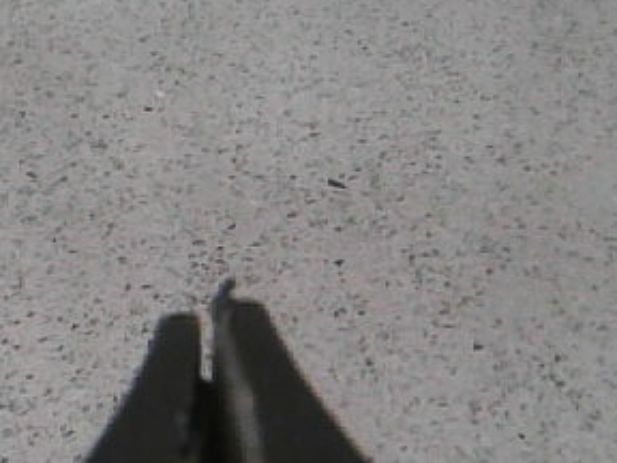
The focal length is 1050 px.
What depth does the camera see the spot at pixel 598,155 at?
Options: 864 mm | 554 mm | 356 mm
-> 356 mm
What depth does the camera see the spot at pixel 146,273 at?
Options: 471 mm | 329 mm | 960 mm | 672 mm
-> 329 mm
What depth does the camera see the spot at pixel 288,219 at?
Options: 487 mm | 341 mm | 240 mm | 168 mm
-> 341 mm
